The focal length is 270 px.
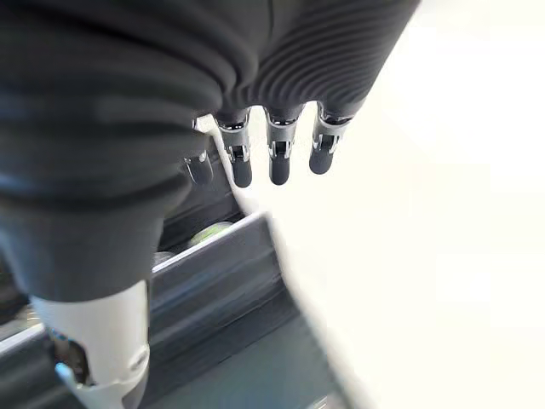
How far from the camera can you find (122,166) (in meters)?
0.049

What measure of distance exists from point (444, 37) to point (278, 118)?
0.503 feet

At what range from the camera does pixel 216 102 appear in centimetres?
6.0

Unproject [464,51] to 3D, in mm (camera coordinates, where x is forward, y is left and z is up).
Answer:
(179, -138, 112)

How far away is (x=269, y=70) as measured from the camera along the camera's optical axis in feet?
0.223

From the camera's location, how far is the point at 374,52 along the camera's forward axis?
6.5 centimetres

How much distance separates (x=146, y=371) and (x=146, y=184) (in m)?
0.056

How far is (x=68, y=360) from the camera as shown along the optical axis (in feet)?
0.201

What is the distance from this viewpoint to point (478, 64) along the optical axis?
0.579ft

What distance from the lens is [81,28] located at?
0.117ft

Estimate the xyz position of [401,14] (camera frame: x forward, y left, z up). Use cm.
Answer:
(5.6, -3.0, 4.2)

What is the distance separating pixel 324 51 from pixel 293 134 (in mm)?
94

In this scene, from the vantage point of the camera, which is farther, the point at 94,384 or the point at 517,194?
the point at 517,194

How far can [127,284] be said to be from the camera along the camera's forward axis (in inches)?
2.33

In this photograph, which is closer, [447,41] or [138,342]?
[138,342]

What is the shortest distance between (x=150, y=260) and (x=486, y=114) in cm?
23.4

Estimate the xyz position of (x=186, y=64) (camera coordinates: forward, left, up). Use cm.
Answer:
(4.9, 1.3, 2.8)

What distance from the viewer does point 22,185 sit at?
0.150 feet

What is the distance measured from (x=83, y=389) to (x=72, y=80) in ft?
0.232

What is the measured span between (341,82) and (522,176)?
0.633ft

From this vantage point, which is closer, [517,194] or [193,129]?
[193,129]

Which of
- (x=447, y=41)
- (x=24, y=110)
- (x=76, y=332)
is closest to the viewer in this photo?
(x=24, y=110)

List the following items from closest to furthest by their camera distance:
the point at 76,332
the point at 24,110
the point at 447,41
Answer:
the point at 24,110 → the point at 76,332 → the point at 447,41
